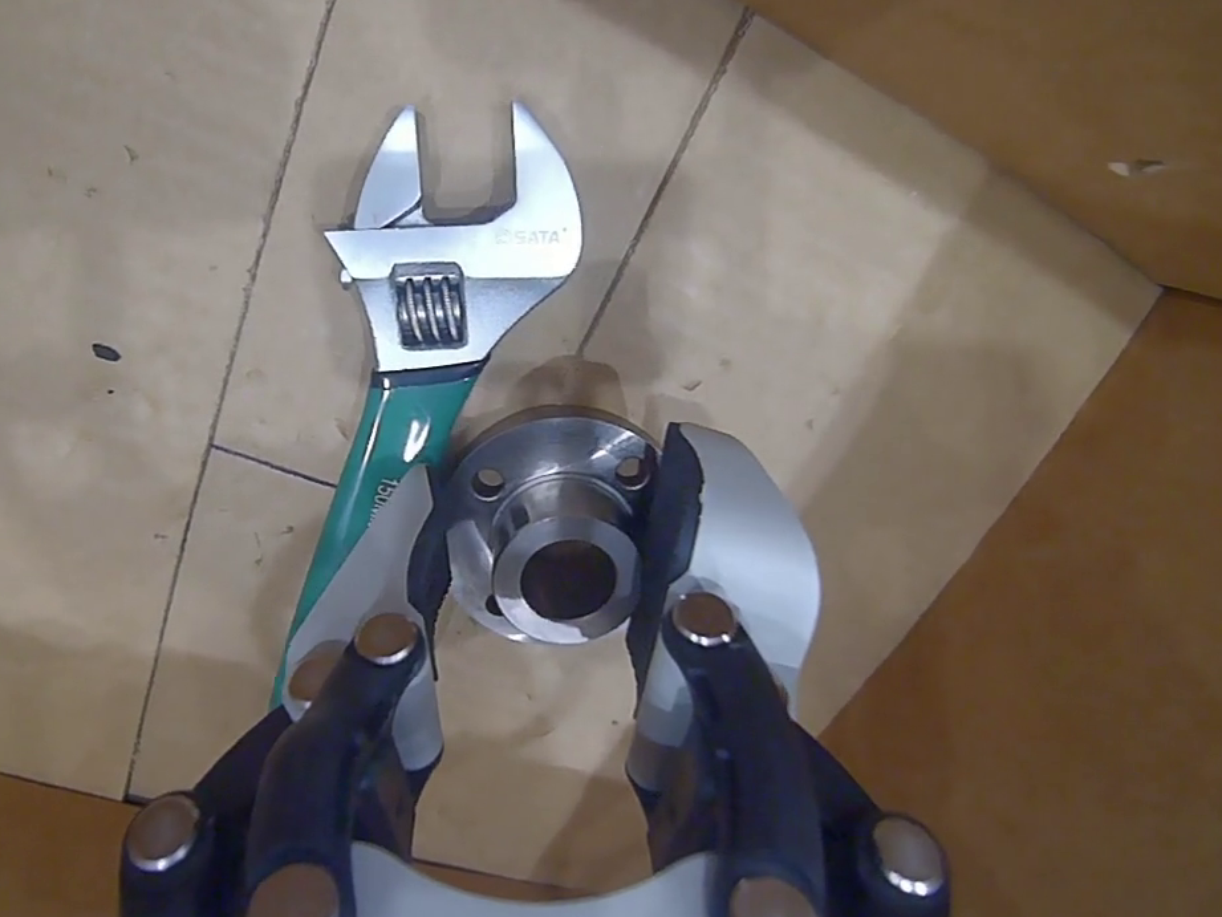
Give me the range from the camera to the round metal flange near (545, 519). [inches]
4.3
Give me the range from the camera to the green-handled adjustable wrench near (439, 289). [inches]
4.4
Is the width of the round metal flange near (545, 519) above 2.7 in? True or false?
false
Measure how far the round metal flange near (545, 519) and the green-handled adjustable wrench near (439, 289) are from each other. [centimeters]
4.5
